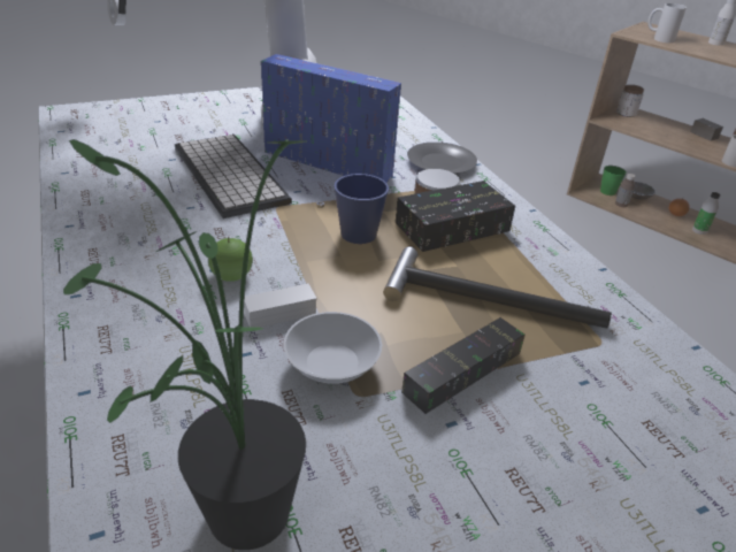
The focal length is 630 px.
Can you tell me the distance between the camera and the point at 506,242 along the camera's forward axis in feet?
3.534

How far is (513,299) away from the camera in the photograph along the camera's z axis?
0.917m

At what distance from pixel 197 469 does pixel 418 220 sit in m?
0.588

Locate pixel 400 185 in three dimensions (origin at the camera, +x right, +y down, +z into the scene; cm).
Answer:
(6.4, -17.6, 122.0)

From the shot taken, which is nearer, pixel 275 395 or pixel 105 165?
pixel 105 165

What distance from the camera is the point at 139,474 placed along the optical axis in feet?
2.188

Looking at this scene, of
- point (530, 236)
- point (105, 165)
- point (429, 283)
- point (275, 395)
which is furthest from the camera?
point (530, 236)

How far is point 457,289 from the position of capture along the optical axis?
0.935 metres

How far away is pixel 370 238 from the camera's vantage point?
3.433ft

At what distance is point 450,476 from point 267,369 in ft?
0.875

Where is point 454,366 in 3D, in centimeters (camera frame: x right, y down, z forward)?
(10.7, 11.1, 77.3)

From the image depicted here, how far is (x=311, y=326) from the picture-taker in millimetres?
835

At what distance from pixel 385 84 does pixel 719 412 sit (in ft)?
2.424

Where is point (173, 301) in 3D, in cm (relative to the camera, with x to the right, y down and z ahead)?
(-28.0, 3.7, 89.9)

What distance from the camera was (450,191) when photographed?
110.0 centimetres

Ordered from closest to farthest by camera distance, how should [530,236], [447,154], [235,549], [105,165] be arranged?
1. [105,165]
2. [235,549]
3. [530,236]
4. [447,154]

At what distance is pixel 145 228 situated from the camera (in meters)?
1.048

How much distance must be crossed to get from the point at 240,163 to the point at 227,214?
17.7 cm

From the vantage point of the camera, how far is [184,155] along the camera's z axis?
123.9cm

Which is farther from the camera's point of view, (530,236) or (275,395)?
(530,236)

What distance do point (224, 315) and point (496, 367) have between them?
1.448 feet

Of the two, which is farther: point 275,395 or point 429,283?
point 429,283

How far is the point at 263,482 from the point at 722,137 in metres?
2.315
